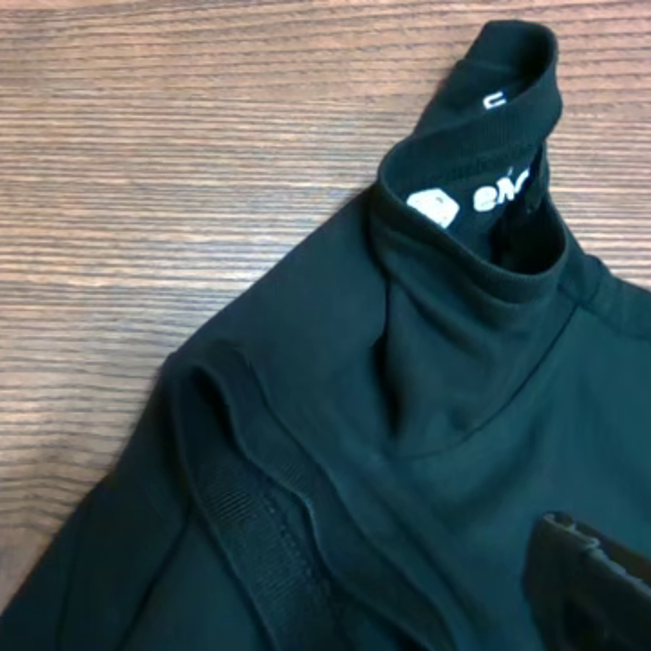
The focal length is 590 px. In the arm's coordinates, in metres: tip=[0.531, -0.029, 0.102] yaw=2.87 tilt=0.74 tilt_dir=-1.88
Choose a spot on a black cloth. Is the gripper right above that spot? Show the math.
Black cloth: pixel (440, 387)
Where the gripper would land: (234, 515)
Offset right in the picture: about 0.070 m
Offset up in the picture: about 0.042 m
Picture right, in the arm's axes = (cos(yaw), sin(yaw)) = (cos(2.87), sin(2.87)) = (-0.963, 0.268)
Picture up, in the arm's axes = (-sin(yaw), cos(yaw)) = (-0.268, -0.963)
Move = offset right * picture right + offset up * picture up = 0.070 * (-0.963, 0.268) + 0.042 * (-0.268, -0.963) = (-0.079, -0.022) m
New position = tip + move = (0.531, -0.029) + (-0.079, -0.022) = (0.452, -0.051) m
Length of the move = sqrt((-0.079)^2 + (-0.022)^2) = 0.082 m
Lined up (within 0.02 m)? 0.082 >= 0.02, so no
